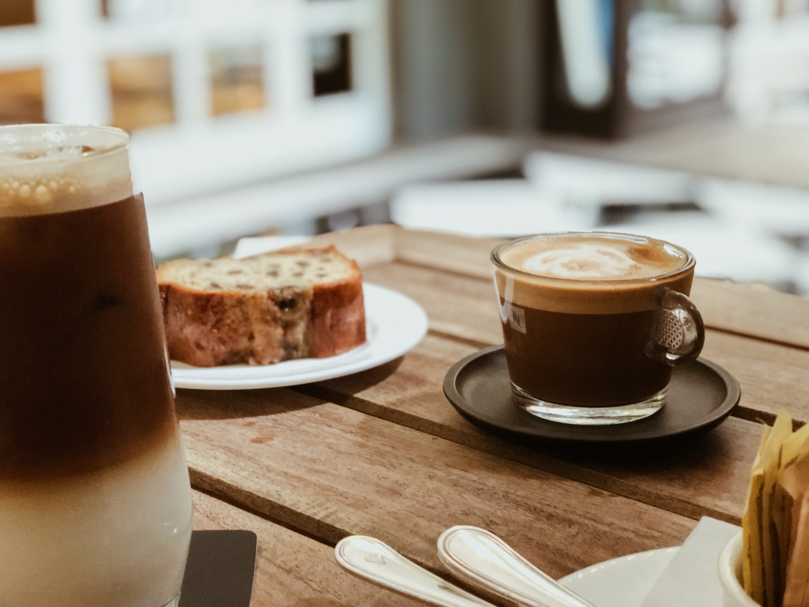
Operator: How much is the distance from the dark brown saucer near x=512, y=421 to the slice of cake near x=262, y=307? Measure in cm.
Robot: About 17.1 centimetres apart.
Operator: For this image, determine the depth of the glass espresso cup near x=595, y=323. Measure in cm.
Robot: It's 62.1 centimetres away.
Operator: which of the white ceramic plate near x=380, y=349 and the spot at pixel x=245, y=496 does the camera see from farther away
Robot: That would be the white ceramic plate near x=380, y=349.
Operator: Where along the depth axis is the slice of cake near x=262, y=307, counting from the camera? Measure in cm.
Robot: Estimated at 73.5 centimetres.
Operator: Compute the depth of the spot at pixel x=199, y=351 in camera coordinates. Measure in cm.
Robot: The depth is 72.8 centimetres.
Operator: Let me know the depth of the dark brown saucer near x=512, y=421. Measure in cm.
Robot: It's about 63.4 centimetres away.
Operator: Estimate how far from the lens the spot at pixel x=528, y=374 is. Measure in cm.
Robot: That's 64.3 centimetres.
